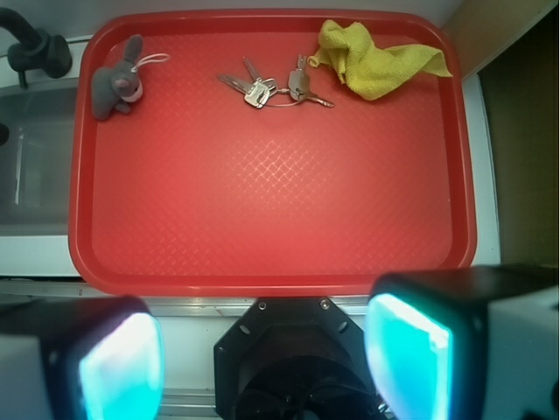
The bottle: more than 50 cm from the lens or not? not in view
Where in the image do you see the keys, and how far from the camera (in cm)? (271, 87), 30.4 cm
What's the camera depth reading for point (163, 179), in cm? 29.9 cm
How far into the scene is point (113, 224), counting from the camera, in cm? 29.5 cm
